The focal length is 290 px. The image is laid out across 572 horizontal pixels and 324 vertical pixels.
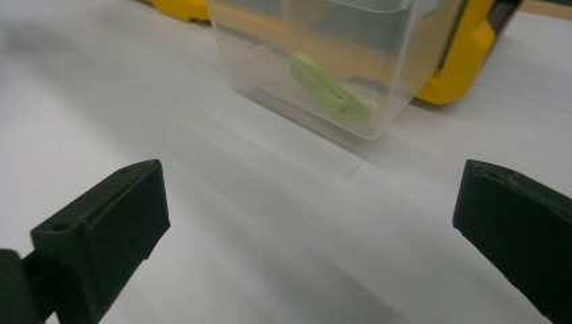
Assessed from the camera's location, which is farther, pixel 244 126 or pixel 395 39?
pixel 244 126

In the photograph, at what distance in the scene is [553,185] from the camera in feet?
0.499

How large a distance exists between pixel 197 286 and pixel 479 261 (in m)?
0.124

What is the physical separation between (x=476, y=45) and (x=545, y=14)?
25.1 centimetres

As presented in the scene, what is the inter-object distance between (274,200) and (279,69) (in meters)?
0.069

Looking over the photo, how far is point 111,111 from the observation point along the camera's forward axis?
20.9 centimetres

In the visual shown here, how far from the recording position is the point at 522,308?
0.115 m

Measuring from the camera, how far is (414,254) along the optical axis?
5.19 inches

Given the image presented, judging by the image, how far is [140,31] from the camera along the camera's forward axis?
29.3cm

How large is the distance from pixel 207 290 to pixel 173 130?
11.0cm

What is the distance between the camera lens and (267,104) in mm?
207

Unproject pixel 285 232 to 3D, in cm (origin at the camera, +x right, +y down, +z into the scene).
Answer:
(0.0, 3.4, 14.2)

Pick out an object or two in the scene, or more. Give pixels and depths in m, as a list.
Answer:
- drawer (317, 61): 0.134 m

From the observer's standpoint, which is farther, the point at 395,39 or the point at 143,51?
the point at 143,51

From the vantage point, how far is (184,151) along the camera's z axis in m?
0.180

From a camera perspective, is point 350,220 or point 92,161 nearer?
point 350,220

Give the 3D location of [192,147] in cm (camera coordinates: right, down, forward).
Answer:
(-5.8, -0.9, 18.2)

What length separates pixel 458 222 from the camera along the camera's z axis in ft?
0.276
